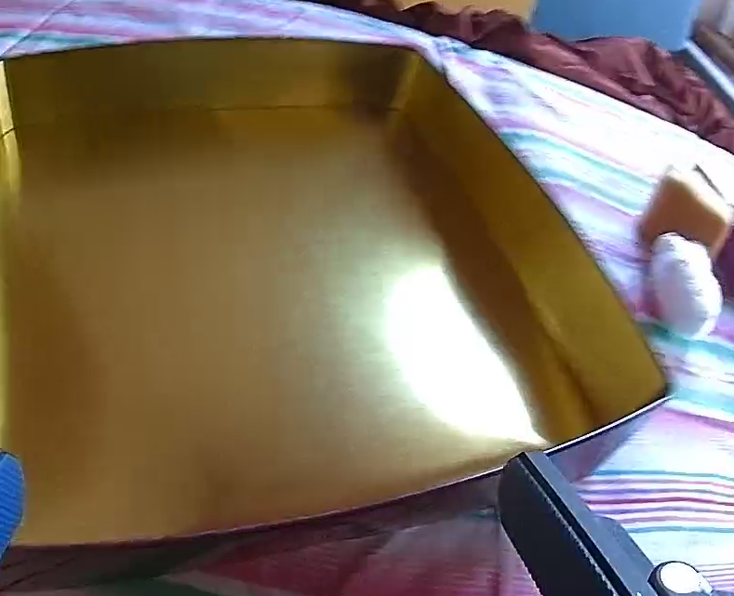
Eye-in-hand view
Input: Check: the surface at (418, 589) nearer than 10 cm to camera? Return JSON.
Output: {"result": false}
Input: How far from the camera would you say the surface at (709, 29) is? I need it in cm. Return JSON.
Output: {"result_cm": 121.3}
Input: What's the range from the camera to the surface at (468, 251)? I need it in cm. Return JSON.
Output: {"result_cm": 31.7}
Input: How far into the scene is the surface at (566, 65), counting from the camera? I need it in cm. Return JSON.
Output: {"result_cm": 56.6}
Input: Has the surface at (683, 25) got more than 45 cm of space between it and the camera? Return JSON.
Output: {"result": true}
